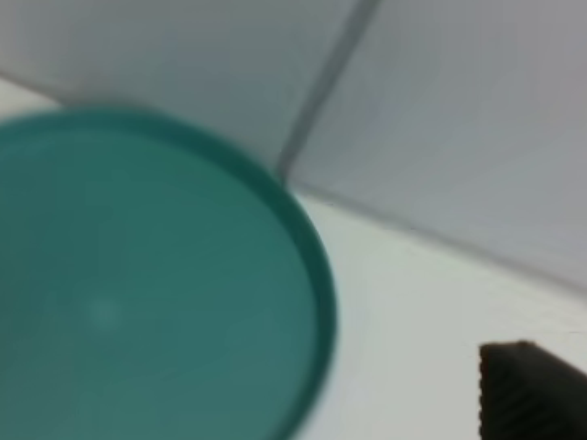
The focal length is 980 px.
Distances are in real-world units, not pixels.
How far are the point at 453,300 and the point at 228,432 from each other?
0.451 feet

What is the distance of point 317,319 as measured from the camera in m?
0.49

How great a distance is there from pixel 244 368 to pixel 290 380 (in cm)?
2.3

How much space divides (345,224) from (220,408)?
12.2 centimetres

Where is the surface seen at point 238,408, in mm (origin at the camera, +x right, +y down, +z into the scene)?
(-26, 88, 461)

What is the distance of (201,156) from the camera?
51.5 cm

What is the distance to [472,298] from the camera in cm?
51.3

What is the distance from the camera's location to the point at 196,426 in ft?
1.48

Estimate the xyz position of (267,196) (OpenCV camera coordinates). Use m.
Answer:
(-0.013, -0.012, 0.512)

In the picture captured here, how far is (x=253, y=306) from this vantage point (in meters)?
0.48

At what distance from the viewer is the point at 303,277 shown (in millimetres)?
500

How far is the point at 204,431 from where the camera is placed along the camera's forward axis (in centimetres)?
45.2

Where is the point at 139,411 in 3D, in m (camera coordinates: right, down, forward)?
(-0.070, 0.087, 0.450)

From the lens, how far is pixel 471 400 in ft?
1.60

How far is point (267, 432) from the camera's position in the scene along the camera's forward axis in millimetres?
457

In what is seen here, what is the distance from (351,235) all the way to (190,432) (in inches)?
5.35
